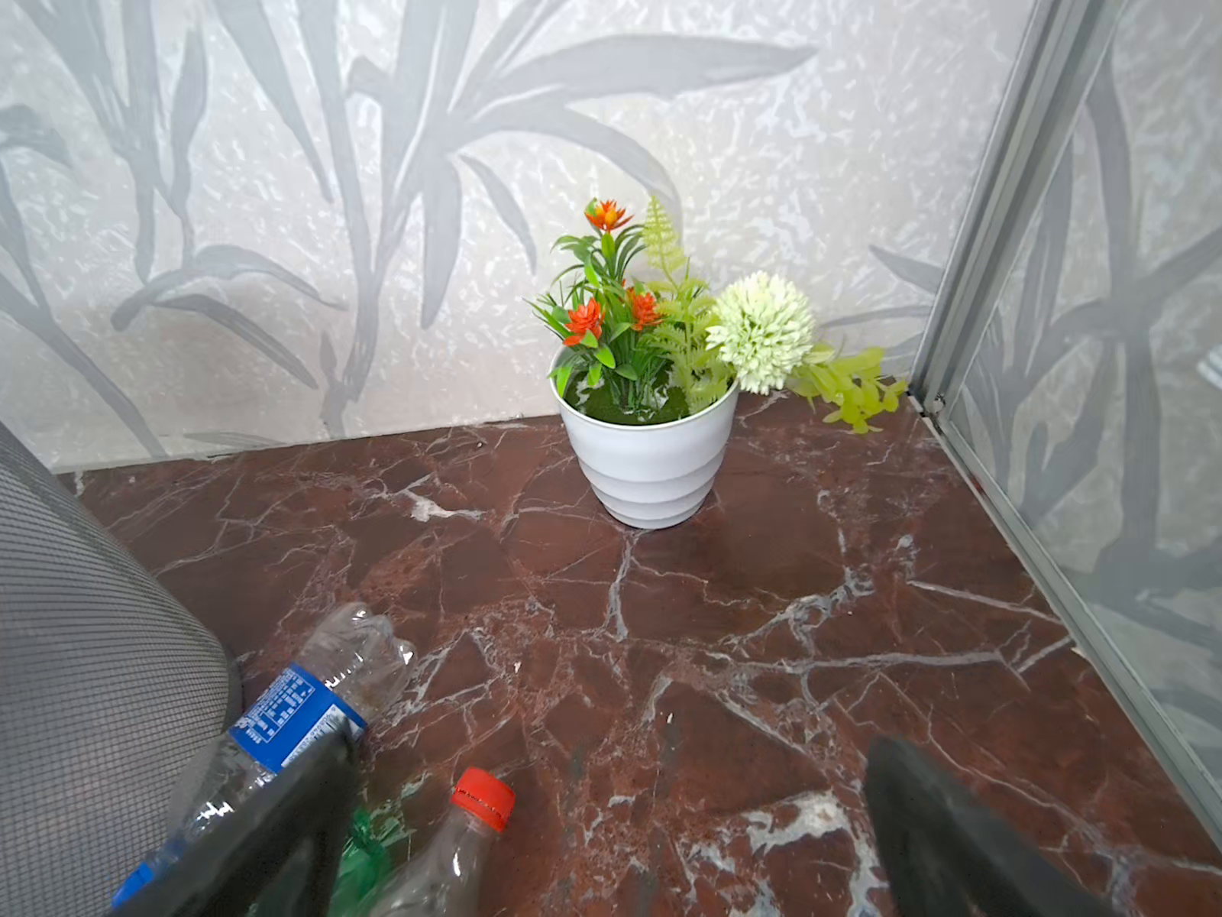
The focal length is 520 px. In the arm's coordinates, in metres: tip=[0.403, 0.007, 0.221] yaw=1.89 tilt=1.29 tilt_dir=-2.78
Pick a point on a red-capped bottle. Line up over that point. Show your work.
Red-capped bottle: at (446, 849)
Going straight down, the gripper lands: below the image
Error right in the image ~ -0.097 m
Error up in the image ~ 0.027 m
Image right, in the arm's axes = (cos(yaw), sin(yaw)) = (cos(1.89), sin(1.89)) = (-0.314, 0.949)
Image up, in the arm's axes = (-sin(yaw), cos(yaw)) = (-0.949, -0.314)
Move = error right * image right + error up * image up = -0.097 * (-0.314, 0.949) + 0.027 * (-0.949, -0.314) = (0.005, -0.101) m
Target = tip + move = (0.403, 0.007) + (0.005, -0.101) = (0.408, -0.094) m
Length of the move = sqrt(0.005**2 + (-0.101)**2) = 0.101 m
Lined up before the move (within 0.02 m)? 0.101 >= 0.02, so no
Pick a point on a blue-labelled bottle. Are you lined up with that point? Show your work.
Blue-labelled bottle: at (303, 715)
Going straight down, the gripper lands: below the image
Error right in the image ~ -0.181 m
Error up in the image ~ 0.083 m
Image right, in the arm's axes = (cos(yaw), sin(yaw)) = (cos(1.89), sin(1.89)) = (-0.314, 0.949)
Image up, in the arm's axes = (-sin(yaw), cos(yaw)) = (-0.949, -0.314)
Move = error right * image right + error up * image up = -0.181 * (-0.314, 0.949) + 0.083 * (-0.949, -0.314) = (-0.022, -0.198) m
Target = tip + move = (0.403, 0.007) + (-0.022, -0.198) = (0.381, -0.191) m
Length of the move = sqrt((-0.022)**2 + (-0.198)**2) = 0.199 m
Lined up (within 0.02 m)? 0.199 >= 0.02, so no
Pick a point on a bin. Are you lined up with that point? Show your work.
Bin: at (49, 675)
Going straight down, the gripper lands: below the image
Error right in the image ~ -0.225 m
Error up in the image ~ 0.063 m
Image right, in the arm's axes = (cos(yaw), sin(yaw)) = (cos(1.89), sin(1.89)) = (-0.314, 0.949)
Image up, in the arm's axes = (-sin(yaw), cos(yaw)) = (-0.949, -0.314)
Move = error right * image right + error up * image up = -0.225 * (-0.314, 0.949) + 0.063 * (-0.949, -0.314) = (0.011, -0.233) m
Target = tip + move = (0.403, 0.007) + (0.011, -0.233) = (0.414, -0.226) m
Length of the move = sqrt(0.011**2 + (-0.233)**2) = 0.233 m
Lined up (within 0.02 m)? 0.233 >= 0.02, so no
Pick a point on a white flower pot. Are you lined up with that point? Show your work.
White flower pot: at (648, 461)
Going straight down, the gripper lands: below the image
Error right in the image ~ 0.016 m
Error up in the image ~ 0.203 m
Image right, in the arm's axes = (cos(yaw), sin(yaw)) = (cos(1.89), sin(1.89)) = (-0.314, 0.949)
Image up, in the arm's axes = (-sin(yaw), cos(yaw)) = (-0.949, -0.314)
Move = error right * image right + error up * image up = 0.016 * (-0.314, 0.949) + 0.203 * (-0.949, -0.314) = (-0.198, -0.049) m
Target = tip + move = (0.403, 0.007) + (-0.198, -0.049) = (0.205, -0.042) m
Length of the move = sqrt((-0.198)**2 + (-0.049)**2) = 0.204 m
Lined up (within 0.02 m)? 0.204 >= 0.02, so no
